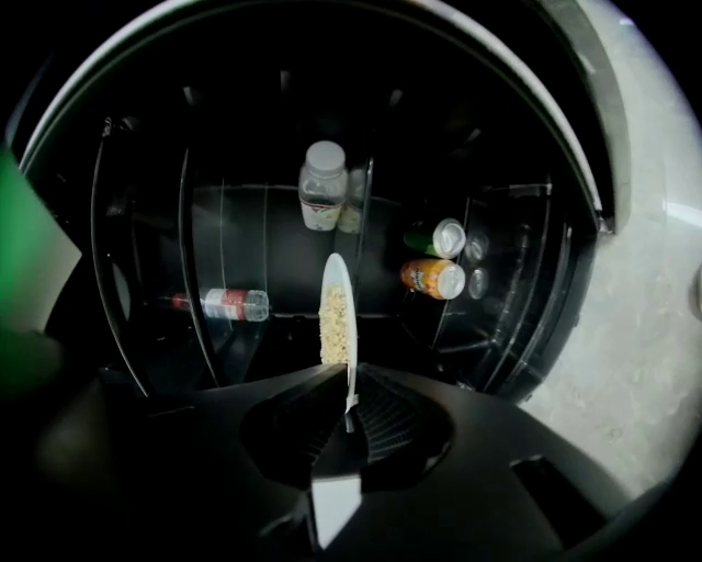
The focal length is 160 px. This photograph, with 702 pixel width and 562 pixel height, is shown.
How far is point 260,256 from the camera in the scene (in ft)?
1.074

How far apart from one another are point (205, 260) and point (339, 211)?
32.6 centimetres

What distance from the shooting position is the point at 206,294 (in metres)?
0.287

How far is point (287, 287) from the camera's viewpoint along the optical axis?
35.0cm

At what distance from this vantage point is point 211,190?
0.269 m

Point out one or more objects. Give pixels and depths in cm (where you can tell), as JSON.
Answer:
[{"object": "orange can", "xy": [432, 278], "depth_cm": 26.9}, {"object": "open black fridge", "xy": [253, 231], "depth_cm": 31.3}, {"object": "clear white-capped bottle", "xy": [323, 186]}, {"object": "green can", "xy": [437, 237], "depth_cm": 25.3}]

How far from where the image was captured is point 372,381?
87 millimetres

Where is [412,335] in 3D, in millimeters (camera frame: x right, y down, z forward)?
(138, 119, 357)

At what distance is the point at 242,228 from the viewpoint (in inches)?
12.08

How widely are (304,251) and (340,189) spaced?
18.0 cm

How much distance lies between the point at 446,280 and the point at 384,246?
16.2cm

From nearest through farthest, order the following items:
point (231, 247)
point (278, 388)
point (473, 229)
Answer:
point (278, 388) < point (473, 229) < point (231, 247)

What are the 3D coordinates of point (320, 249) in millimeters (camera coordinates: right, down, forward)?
(-68, -71, 346)

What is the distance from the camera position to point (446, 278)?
263 millimetres

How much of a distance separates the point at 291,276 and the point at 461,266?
34.2 cm

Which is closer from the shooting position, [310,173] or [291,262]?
[310,173]

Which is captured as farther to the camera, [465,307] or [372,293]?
[372,293]

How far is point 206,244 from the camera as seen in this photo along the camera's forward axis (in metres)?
0.296
